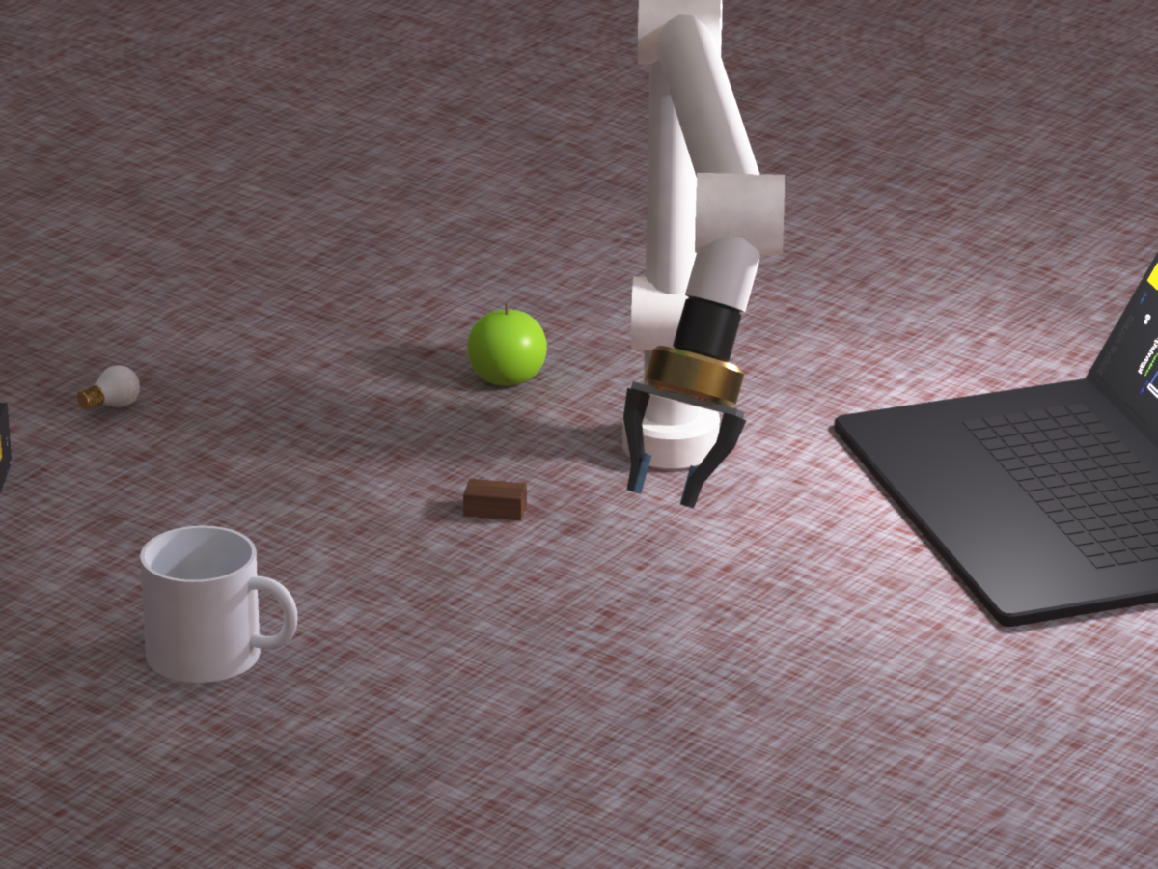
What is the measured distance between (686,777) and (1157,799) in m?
0.34

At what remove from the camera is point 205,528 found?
289.0 centimetres

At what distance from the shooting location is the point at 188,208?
362.9 centimetres

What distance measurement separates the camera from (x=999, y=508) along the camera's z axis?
3.08 metres

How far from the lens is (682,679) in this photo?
286.3 centimetres

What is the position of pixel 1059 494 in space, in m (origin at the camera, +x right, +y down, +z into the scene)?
(0.389, 0.049, 3.098)

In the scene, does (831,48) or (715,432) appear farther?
(831,48)

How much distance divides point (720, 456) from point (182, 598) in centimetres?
41.2

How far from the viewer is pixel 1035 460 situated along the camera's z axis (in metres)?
3.15

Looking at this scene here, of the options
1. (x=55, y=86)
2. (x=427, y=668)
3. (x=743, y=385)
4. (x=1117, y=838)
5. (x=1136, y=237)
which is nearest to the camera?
(x=1117, y=838)

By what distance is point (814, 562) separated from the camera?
3.02m

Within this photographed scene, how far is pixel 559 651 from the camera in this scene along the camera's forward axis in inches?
114.13

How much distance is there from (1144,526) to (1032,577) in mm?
128

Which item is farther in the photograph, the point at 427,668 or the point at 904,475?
the point at 904,475

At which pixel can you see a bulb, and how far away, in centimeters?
(111, 389), 323.3 centimeters

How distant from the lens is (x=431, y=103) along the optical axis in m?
3.86

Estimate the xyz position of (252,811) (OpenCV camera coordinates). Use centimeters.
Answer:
(-23.1, 26.6, 270.0)

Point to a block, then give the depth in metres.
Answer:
(495, 499), 3.076 metres

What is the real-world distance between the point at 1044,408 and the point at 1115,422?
62mm
